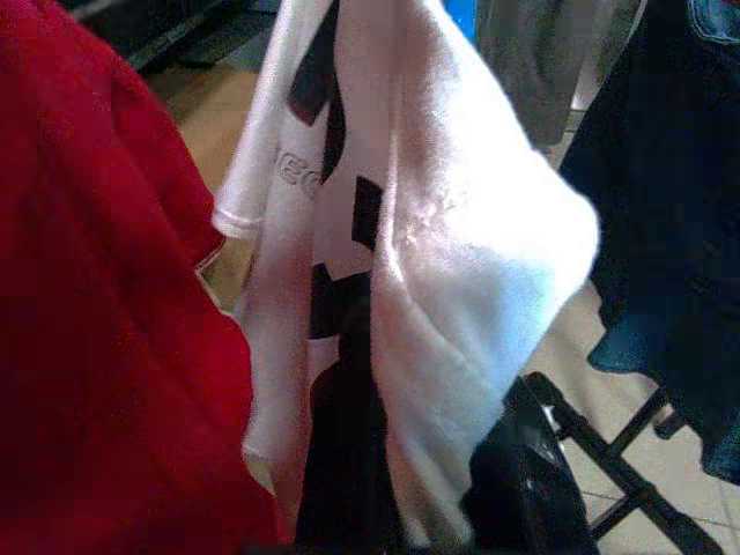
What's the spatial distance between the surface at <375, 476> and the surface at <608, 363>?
The distance is about 49.7cm.
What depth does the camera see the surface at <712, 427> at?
40.1cm, roughly.
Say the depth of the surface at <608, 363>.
It's about 48.7cm away.
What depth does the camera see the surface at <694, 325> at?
Roughly 41.0cm from the viewpoint.
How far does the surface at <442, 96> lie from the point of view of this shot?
5.7cm, roughly.
